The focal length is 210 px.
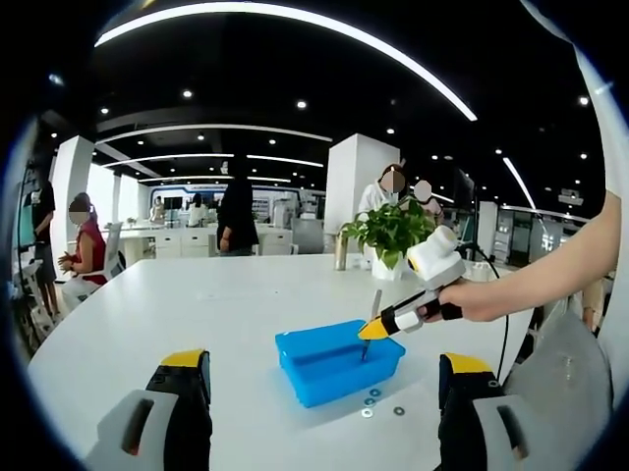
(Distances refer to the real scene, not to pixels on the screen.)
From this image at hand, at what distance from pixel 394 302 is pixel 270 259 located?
0.699 metres

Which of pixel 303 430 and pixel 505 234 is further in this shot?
pixel 505 234

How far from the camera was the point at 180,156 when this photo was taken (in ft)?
11.254

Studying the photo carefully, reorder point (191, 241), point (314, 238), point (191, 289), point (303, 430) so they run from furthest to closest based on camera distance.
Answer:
point (314, 238)
point (191, 241)
point (191, 289)
point (303, 430)

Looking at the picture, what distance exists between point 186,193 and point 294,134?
135.46 inches

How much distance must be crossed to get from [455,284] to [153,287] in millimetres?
805

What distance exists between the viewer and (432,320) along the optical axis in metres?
0.274

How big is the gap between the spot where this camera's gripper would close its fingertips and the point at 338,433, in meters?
0.163

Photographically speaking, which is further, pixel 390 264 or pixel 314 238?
pixel 314 238

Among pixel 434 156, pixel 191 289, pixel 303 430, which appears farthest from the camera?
pixel 434 156

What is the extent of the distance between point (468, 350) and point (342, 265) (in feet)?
2.264

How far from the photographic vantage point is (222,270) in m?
0.791

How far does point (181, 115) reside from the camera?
6.755 feet

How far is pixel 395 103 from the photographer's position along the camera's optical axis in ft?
6.838

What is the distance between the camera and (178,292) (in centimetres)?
50.9

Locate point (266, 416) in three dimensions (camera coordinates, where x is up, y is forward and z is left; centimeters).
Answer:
(-20.1, 19.2, 7.6)

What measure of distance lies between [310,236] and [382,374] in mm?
2541

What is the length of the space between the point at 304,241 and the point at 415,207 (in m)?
2.074

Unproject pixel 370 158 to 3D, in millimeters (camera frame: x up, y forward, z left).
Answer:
(1516, 2959, -656)

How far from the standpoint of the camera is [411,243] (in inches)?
28.60

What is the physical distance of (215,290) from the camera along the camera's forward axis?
0.575 m

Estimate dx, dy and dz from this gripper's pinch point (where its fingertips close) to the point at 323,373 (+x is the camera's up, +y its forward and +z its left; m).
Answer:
(-0.126, 0.172, 0.010)

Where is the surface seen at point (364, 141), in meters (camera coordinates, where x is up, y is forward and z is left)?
(1.775, 2.870, -0.562)

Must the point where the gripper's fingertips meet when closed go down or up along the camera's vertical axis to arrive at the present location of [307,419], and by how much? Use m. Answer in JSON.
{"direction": "down", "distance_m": 0.144}

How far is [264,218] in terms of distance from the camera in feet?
15.686

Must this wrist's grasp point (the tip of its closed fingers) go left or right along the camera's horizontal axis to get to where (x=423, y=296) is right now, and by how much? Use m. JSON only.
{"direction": "right", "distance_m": 0.128}

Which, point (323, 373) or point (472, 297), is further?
point (323, 373)
